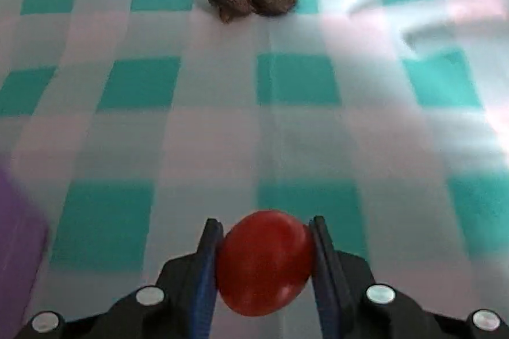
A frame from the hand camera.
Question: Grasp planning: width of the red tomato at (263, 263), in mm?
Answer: approx. 28 mm

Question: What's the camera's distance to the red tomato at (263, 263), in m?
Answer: approx. 0.100 m

